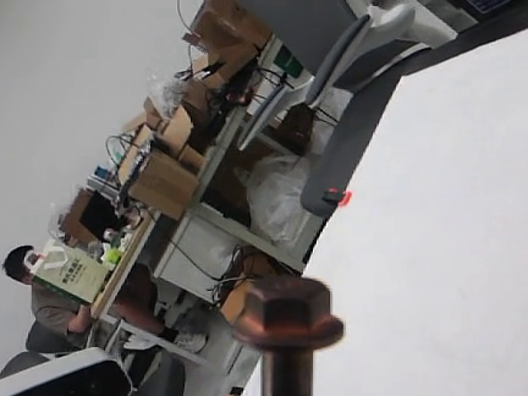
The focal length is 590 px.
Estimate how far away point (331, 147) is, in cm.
177.2
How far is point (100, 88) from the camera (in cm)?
338.8
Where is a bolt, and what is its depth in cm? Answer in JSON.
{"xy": [286, 320], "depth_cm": 9.4}
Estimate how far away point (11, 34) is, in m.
3.319
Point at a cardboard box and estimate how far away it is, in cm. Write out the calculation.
Pixel: (164, 186)
Opposite edges: (140, 171), (189, 198)
Span in pixels = √((189 − 140)² + (198 − 171)²) = 56 px
True span ≈ 18.8 cm
Distance = focal length × true span / span in pixels = 590 × 18.8 / 56 = 198.1 cm
